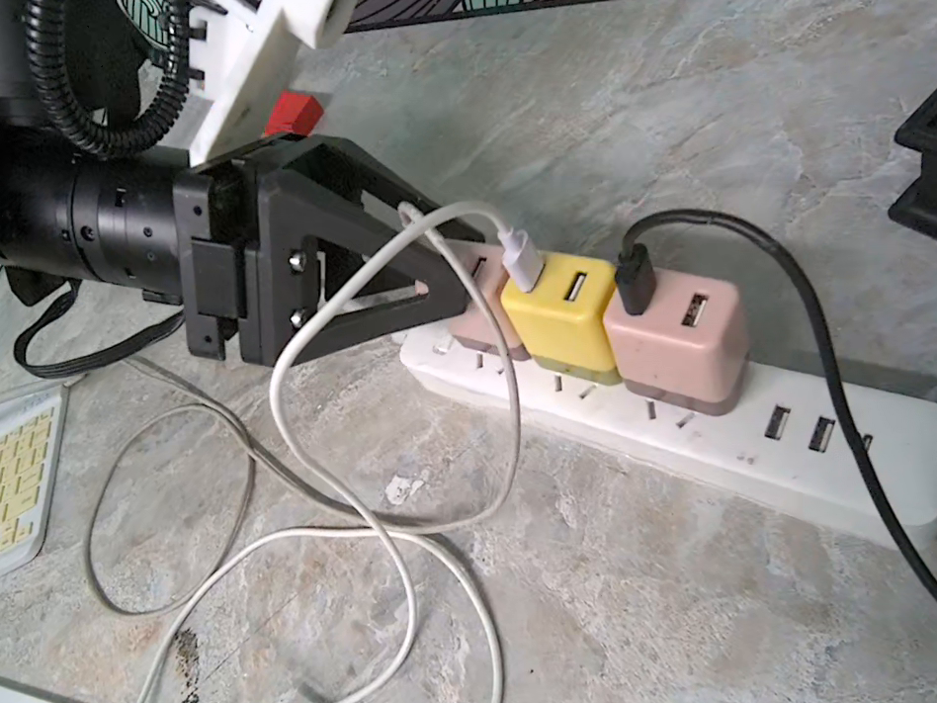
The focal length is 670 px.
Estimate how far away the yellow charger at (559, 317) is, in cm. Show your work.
Physical size ≈ 4.6 cm
Opposite edges: (555, 254), (563, 373)
Size in pixels = √((563 - 555)² + (373 - 254)²) = 119 px
Distance from the camera = focal length × physical size / size in pixels = 670 × 4.6 / 119 = 25.9 cm
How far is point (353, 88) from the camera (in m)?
0.484
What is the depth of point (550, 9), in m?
0.420
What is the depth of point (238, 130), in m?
0.255
